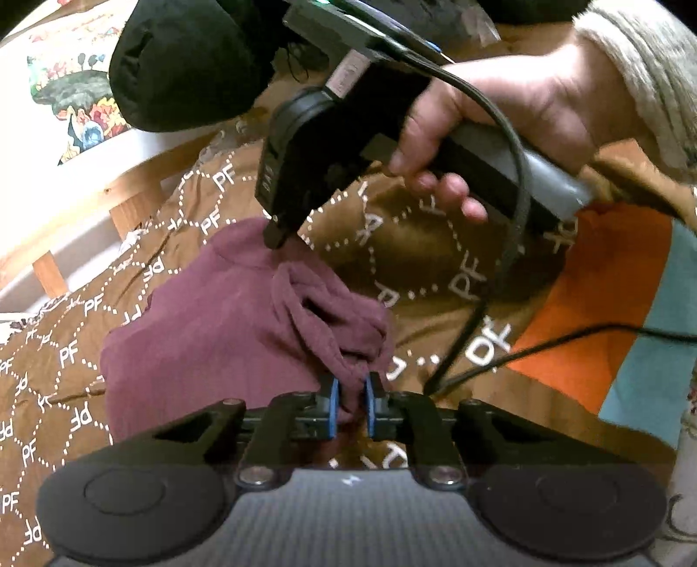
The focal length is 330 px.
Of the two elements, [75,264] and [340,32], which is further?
[75,264]

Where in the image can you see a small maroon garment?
(218, 332)

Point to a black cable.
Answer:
(523, 182)

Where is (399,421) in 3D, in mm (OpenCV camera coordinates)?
(15, 39, 99)

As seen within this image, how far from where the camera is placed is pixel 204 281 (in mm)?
262

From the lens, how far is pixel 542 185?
125 mm

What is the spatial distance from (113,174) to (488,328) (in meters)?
0.700

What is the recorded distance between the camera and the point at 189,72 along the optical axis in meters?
0.294

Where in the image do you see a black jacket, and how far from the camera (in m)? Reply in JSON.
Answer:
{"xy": [187, 61], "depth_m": 0.283}

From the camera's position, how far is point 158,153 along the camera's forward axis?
544 millimetres

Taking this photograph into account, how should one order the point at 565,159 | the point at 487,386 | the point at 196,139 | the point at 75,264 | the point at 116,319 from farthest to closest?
1. the point at 196,139
2. the point at 75,264
3. the point at 116,319
4. the point at 487,386
5. the point at 565,159

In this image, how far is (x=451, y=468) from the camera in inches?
2.36

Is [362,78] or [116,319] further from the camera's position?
[116,319]

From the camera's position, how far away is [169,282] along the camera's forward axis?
0.288 metres

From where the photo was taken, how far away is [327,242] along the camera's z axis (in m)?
0.308

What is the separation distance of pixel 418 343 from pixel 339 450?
86 millimetres

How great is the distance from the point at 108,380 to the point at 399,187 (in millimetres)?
295

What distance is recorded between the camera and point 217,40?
0.922 feet

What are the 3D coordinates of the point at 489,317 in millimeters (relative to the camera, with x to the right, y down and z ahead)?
(85, 9, 187)
